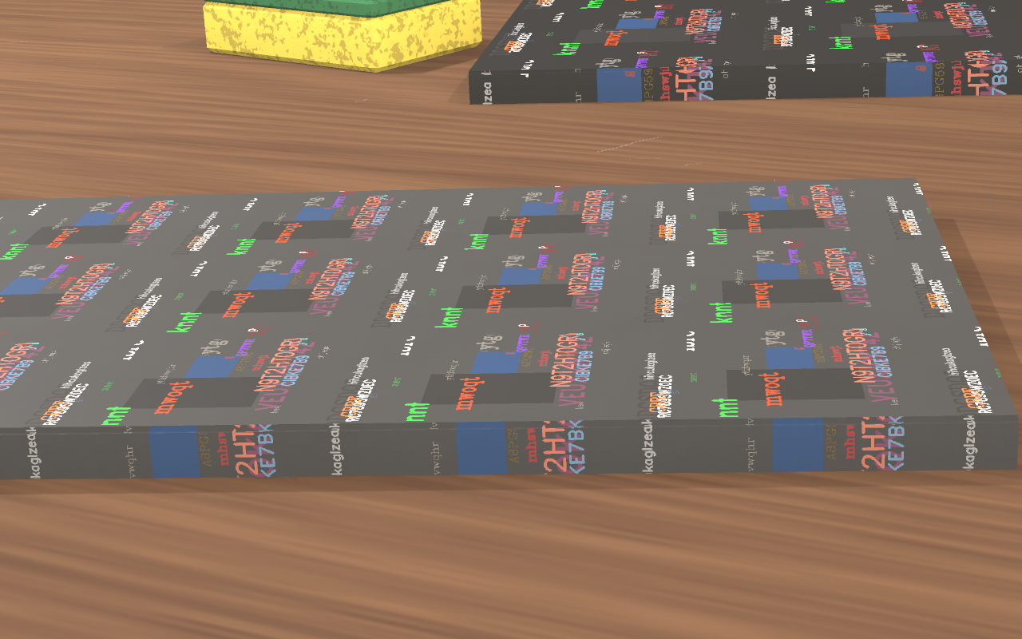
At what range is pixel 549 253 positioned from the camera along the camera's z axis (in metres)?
0.44

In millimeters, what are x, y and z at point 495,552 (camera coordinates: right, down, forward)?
(-2, 37, 315)

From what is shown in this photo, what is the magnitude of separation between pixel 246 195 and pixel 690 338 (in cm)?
16.2

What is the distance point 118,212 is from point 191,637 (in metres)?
0.22

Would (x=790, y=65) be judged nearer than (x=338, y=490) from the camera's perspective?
No

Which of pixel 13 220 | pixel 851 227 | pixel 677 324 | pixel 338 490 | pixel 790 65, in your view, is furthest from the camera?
pixel 790 65

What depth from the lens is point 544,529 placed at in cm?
32.3

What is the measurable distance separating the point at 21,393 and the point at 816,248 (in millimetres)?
174

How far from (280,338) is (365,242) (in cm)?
6.8

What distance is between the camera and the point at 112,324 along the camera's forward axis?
15.95 inches

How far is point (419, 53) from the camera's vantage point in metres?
0.71

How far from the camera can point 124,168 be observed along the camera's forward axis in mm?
577

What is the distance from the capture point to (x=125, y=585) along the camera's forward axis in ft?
1.02

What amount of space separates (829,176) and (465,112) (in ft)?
0.47

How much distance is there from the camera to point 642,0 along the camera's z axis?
29.55 inches

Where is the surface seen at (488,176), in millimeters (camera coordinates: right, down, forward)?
(-6, -40, 547)

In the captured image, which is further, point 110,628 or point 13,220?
point 13,220

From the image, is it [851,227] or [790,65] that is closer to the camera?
[851,227]

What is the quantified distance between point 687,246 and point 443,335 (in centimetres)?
7.5

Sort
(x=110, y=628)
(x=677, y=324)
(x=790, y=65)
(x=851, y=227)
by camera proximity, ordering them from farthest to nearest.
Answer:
(x=790, y=65)
(x=851, y=227)
(x=677, y=324)
(x=110, y=628)

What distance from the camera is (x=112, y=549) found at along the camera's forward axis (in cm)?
32.3

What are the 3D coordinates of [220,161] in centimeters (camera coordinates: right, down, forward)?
(-8.5, -4.6, 57.9)

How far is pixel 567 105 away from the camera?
24.77 inches
